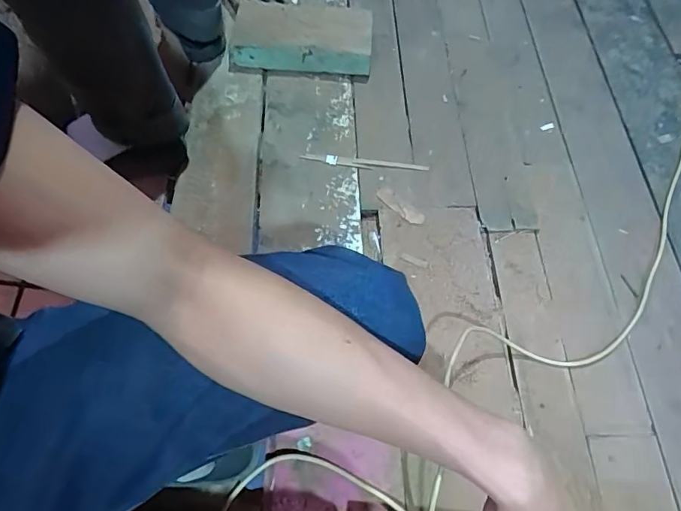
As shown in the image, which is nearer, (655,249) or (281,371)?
(281,371)

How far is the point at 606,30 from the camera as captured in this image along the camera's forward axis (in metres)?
1.00

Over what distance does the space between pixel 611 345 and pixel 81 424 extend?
69.2 cm

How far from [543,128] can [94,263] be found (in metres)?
0.87

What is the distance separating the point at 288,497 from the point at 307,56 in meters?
0.79

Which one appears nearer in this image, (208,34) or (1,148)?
(1,148)

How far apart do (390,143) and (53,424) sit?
742 millimetres

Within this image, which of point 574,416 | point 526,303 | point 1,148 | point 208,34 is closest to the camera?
point 1,148

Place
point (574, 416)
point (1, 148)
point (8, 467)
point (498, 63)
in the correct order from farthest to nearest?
point (498, 63)
point (574, 416)
point (8, 467)
point (1, 148)

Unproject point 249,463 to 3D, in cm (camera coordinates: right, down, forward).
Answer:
(-11.1, 25.8, 57.5)

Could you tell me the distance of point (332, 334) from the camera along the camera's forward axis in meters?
0.30

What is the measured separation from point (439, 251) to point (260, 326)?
0.52 m

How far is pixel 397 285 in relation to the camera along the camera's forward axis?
0.40 meters

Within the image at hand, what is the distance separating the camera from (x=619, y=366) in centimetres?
65.8

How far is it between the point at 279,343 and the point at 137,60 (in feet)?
1.72

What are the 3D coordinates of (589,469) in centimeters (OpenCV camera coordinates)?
(35.1, 30.1, 60.3)

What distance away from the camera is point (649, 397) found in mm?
646

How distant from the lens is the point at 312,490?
0.61 m

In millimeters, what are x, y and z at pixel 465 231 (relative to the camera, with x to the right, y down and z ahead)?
(220, -43, 771)

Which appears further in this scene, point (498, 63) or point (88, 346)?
point (498, 63)

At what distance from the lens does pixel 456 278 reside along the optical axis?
72.9cm

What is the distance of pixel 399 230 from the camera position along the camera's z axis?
2.550 feet

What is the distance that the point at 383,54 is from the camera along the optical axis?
41.55 inches
